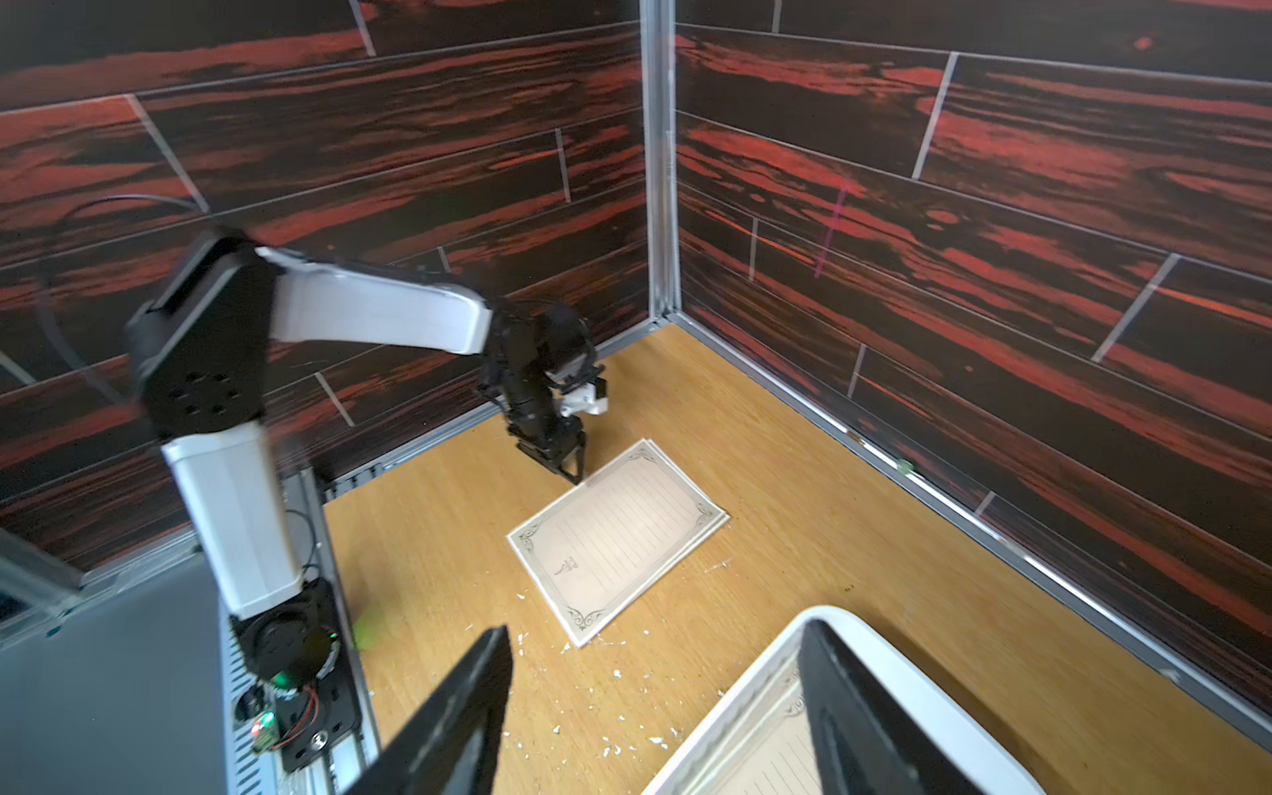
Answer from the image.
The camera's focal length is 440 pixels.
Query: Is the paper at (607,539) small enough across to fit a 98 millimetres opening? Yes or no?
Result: no
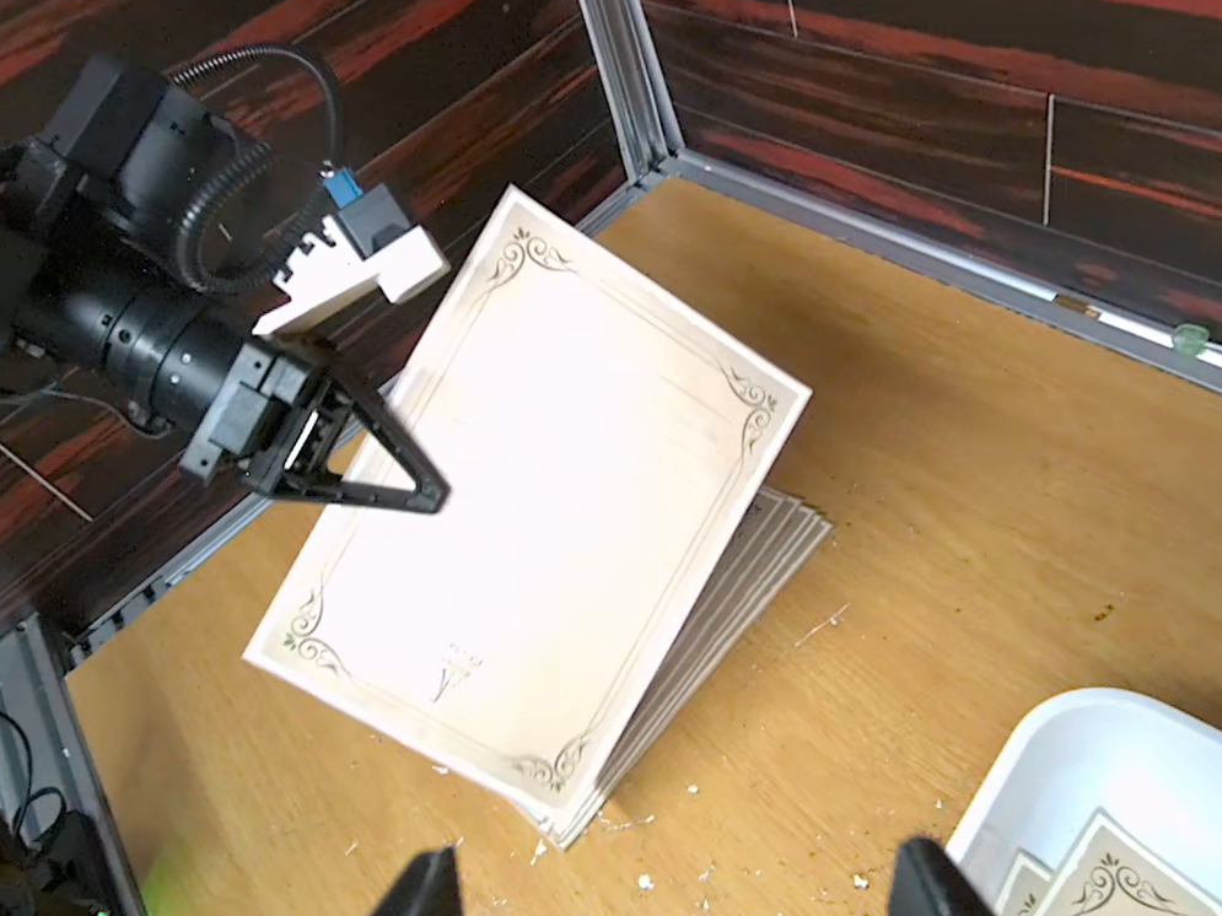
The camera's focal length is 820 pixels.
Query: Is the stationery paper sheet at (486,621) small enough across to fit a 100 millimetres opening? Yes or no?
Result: no
